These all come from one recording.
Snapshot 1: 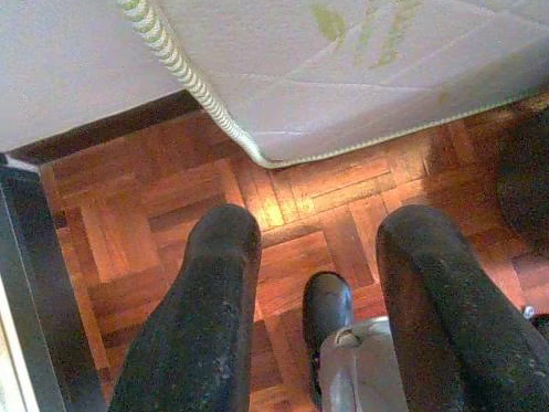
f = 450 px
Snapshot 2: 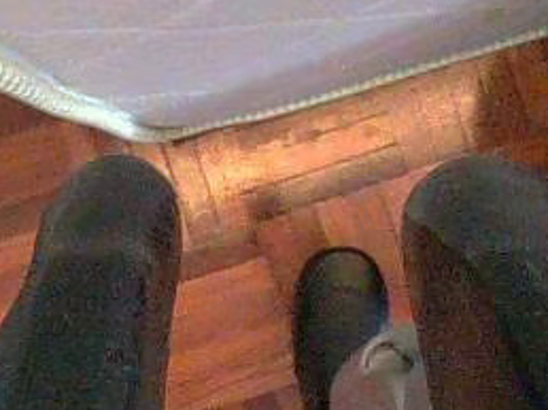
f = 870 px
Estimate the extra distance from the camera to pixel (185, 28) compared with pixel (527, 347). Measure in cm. 19.1 centimeters
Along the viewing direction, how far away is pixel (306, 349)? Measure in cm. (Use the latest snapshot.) 59.0 centimeters
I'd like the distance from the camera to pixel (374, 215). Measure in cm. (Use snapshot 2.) 63.3 centimeters
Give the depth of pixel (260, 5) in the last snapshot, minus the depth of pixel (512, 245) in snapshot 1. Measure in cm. -35.4 centimeters
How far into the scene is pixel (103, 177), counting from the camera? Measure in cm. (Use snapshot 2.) 9.4 centimeters
